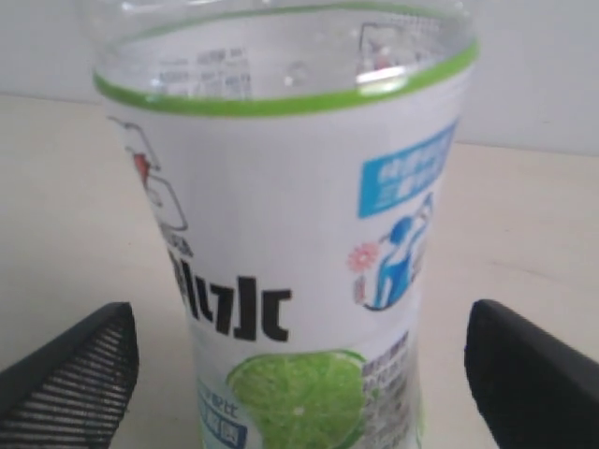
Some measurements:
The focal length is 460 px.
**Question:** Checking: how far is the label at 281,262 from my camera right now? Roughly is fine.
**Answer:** 0.09 m

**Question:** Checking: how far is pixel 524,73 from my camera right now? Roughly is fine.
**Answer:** 0.31 m

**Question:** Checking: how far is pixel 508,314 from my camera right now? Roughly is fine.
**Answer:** 0.11 m

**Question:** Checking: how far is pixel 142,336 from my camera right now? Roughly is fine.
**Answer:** 0.23 m

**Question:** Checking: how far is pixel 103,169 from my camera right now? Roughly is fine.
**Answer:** 0.37 m

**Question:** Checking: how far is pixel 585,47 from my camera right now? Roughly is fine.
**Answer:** 0.29 m

